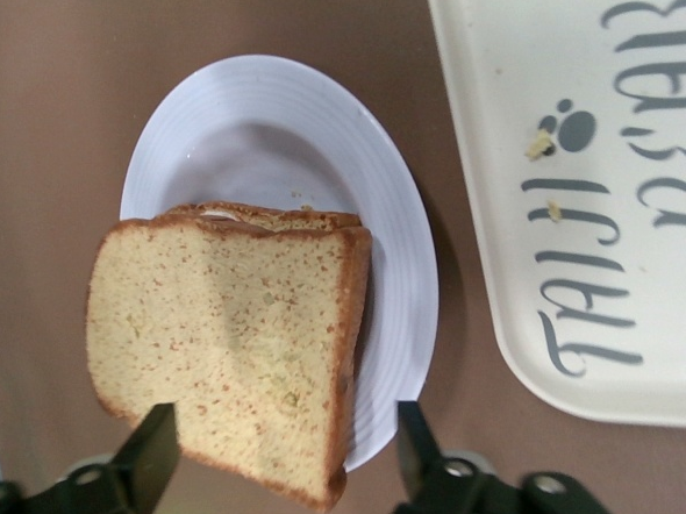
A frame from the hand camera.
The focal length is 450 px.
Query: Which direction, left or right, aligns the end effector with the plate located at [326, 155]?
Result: right
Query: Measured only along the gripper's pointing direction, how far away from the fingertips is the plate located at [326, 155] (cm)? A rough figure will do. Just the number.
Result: 5
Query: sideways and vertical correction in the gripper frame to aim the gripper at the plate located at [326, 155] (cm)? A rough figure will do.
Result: 2 right and 10 up
